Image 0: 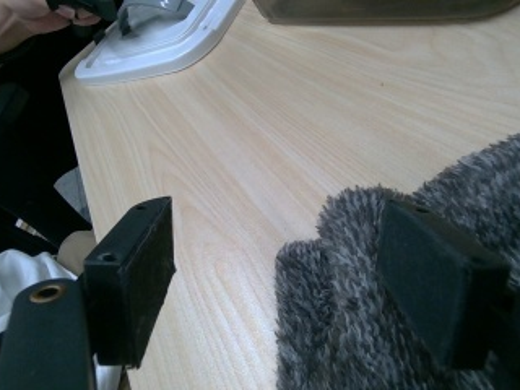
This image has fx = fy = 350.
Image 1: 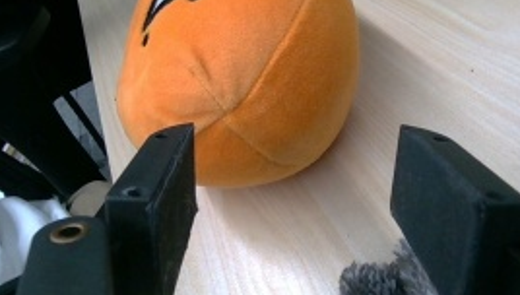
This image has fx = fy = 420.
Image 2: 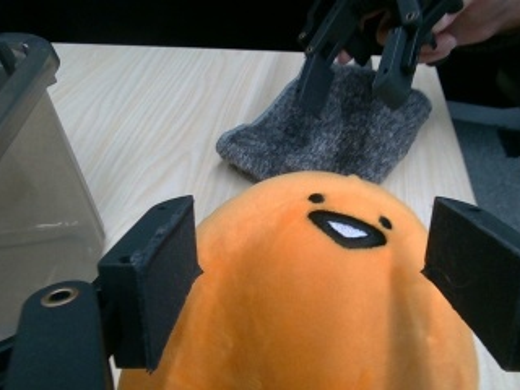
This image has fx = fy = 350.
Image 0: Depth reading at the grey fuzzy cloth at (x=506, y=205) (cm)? 11
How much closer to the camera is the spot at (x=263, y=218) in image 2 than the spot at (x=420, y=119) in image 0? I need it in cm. 6
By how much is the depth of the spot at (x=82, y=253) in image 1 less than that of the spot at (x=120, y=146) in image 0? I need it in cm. 24
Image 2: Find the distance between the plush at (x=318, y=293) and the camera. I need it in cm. 10
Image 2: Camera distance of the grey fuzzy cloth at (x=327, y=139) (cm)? 26
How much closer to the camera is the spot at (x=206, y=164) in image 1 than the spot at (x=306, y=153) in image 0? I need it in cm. 3
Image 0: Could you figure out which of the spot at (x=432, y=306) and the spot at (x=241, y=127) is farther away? spot at (x=241, y=127)
